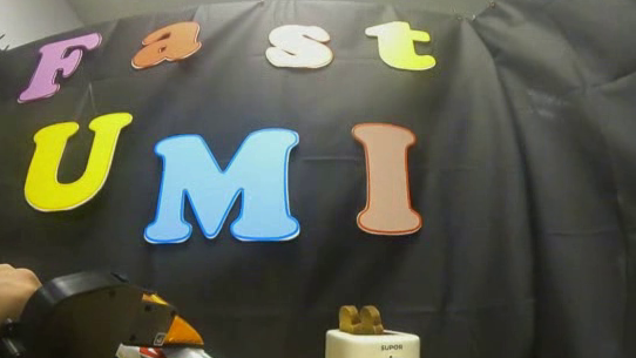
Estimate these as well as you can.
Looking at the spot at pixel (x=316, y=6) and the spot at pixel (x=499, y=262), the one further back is the spot at pixel (x=316, y=6).
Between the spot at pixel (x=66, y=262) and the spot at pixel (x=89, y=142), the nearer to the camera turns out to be the spot at pixel (x=66, y=262).
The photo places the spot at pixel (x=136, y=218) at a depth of 79.1 centimetres.
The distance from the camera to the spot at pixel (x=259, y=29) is 112.9 centimetres.
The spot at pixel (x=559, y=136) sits 71.5 centimetres from the camera.
